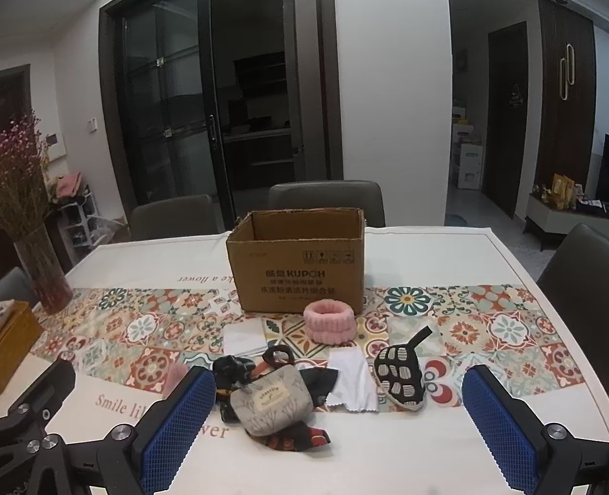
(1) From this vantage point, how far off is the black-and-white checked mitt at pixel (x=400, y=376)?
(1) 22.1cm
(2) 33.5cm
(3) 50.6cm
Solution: (2)
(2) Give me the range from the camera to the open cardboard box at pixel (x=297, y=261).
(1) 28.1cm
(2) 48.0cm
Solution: (2)
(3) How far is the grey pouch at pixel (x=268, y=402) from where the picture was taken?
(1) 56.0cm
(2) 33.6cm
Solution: (2)
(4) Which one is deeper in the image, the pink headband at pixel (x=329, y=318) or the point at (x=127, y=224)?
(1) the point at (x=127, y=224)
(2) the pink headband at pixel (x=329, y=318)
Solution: (1)
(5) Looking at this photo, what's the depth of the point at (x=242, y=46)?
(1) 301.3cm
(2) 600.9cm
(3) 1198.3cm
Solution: (1)
